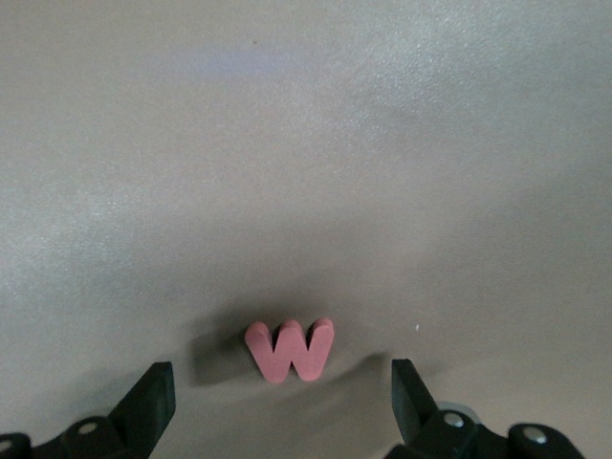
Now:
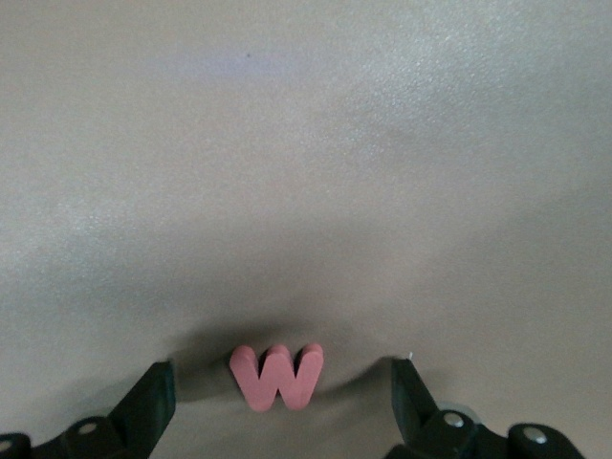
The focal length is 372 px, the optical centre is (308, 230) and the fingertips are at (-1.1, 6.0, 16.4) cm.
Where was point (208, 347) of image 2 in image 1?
[223, 325]
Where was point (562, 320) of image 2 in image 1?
[562, 290]
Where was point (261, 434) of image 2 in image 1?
[274, 410]
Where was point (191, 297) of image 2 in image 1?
[206, 277]
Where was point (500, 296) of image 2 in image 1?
[501, 270]
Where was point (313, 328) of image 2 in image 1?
[323, 303]
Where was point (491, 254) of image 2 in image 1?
[493, 229]
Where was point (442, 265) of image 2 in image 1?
[445, 240]
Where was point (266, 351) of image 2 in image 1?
[279, 326]
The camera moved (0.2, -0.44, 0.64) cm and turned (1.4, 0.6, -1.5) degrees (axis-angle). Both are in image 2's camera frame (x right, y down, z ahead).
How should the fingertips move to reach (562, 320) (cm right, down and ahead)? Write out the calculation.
Same point in image 1: (562, 290)
Lens distortion: small
Without the rotation = (562, 290) rotated by (-1.4, -0.6, 1.5) degrees = (556, 305)
Shift in y = 305 - 320 = -15 px
Pixels from centre = 305 - 230 = 75 px
Depth = (focal length × move down - pixels from centre × move ahead) / shift = (372 × (-0.44) - 75 × 0.64) / (-15) = (-163.68 - 48) / (-15) = -211.68 / (-15) = 14.1 cm
Right of the camera ≈ 9.8 cm
Down from the camera ≈ 3.5 cm
From the fingertips = (right, down, depth) - fingertips = (9.8, 3.5, 14.1) - (-1.1, 6.0, 16.4) = (10.9, -2.5, -2.3) cm
Would the fingertips close on that exact spot? no
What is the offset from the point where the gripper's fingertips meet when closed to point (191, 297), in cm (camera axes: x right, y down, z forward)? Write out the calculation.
Same point in image 1: (206, 277)
Lens distortion: small
Without the rotation = (206, 277) rotated by (-1.4, -0.6, 1.5) degrees = (200, 284)
Shift in y = 284 - 297 = -13 px
Pixels from centre = 284 - 230 = 54 px
Depth = (focal length × move down - pixels from centre × move ahead) / shift = (372 × (-0.44) - 54 × 0.64) / (-13) = (-163.68 - 34.56) / (-13) = -198.24 / (-13) = 15.2 cm
Right of the camera = (x - centre x) × depth / focal length = (191 - 308) × 15.2 / 372 = -4.8 cm
Down from the camera = (y - centre y) × depth / focal length = (297 - 230) × 15.2 / 372 = 2.7 cm
From the fingertips = (right, down, depth) - fingertips = (-4.8, 2.7, 15.2) - (-1.1, 6.0, 16.4) = (-3.7, -3.3, -1.2) cm
Would the fingertips close on that exact spot? no
